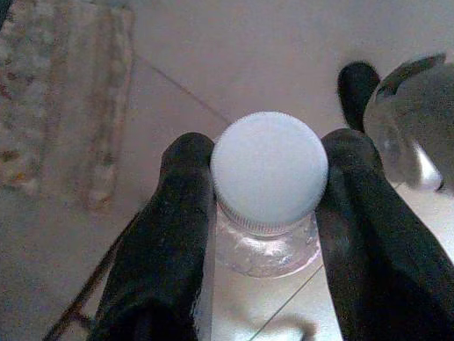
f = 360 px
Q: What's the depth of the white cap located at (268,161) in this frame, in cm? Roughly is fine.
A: 8
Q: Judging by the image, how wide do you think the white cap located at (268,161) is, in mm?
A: 28
